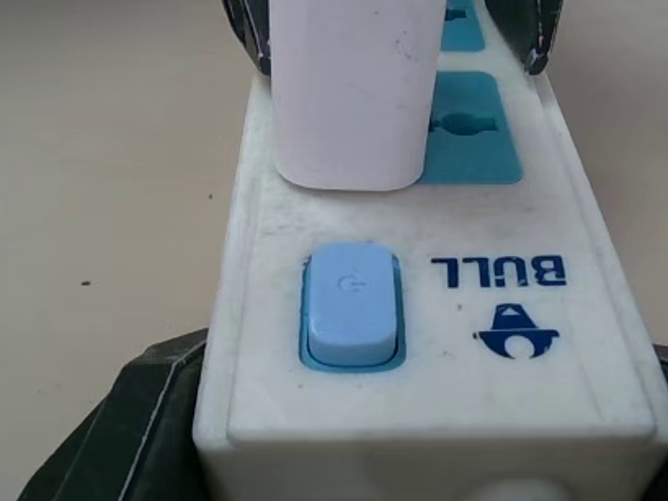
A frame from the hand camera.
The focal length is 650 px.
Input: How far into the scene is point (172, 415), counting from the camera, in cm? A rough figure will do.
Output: 7
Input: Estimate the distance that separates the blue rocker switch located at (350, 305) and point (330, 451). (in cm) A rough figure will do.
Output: 2
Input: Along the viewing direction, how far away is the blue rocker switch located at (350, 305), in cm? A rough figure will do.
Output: 8
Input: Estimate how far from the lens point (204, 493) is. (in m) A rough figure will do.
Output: 0.07
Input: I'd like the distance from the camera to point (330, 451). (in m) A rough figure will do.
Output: 0.07
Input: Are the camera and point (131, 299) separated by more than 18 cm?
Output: No.
